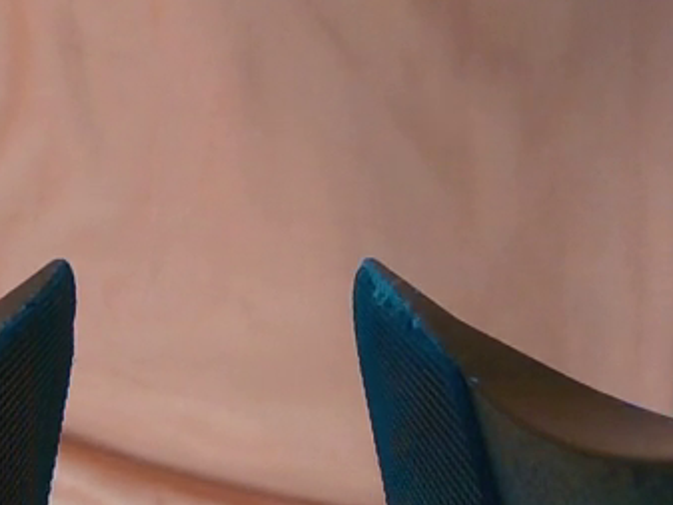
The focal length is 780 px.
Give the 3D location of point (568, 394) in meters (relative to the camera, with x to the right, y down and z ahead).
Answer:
(0.025, 0.015, 0.091)

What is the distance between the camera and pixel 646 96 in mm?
201

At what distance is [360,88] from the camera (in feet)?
0.73

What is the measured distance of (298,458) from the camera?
0.29 metres

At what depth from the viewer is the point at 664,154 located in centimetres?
20.5

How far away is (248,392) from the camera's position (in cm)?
28.7

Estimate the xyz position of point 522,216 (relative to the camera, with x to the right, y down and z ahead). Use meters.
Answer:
(0.051, -0.010, 0.224)

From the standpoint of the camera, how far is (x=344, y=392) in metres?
0.27

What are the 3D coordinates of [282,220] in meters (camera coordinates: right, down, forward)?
(-0.018, -0.010, 0.251)

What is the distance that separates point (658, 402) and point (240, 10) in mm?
163

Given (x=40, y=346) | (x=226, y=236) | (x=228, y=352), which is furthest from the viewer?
(x=228, y=352)

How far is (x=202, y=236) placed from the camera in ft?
0.87

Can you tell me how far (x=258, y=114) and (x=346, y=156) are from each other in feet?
0.10

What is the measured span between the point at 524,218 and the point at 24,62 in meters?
0.18

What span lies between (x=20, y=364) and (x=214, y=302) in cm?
17.0

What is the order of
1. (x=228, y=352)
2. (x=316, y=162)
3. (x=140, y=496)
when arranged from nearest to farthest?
(x=316, y=162) → (x=228, y=352) → (x=140, y=496)

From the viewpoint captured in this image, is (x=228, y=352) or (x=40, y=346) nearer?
(x=40, y=346)

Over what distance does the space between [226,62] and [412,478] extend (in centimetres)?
15.7

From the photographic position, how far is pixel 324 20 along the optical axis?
219 millimetres

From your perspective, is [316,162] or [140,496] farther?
[140,496]

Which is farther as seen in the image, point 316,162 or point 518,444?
point 316,162

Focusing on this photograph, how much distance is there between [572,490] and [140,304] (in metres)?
0.24

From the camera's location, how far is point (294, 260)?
0.26 meters
